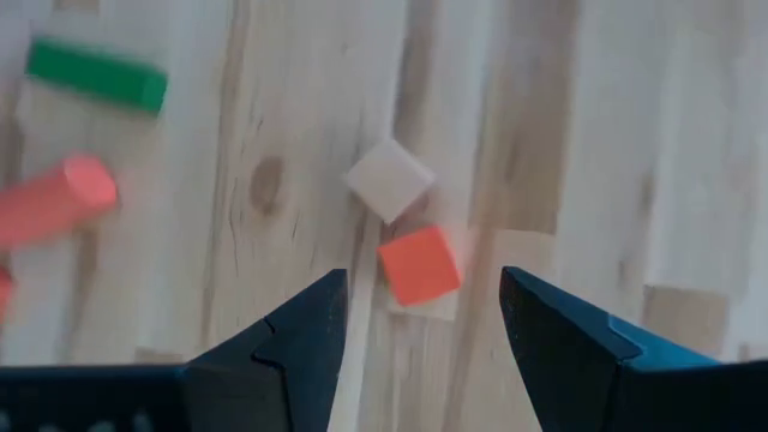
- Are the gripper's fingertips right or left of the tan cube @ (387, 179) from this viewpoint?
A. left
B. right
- B. right
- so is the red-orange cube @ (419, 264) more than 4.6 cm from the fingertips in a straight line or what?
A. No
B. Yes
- B. Yes
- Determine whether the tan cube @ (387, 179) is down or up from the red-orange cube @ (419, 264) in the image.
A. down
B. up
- B. up
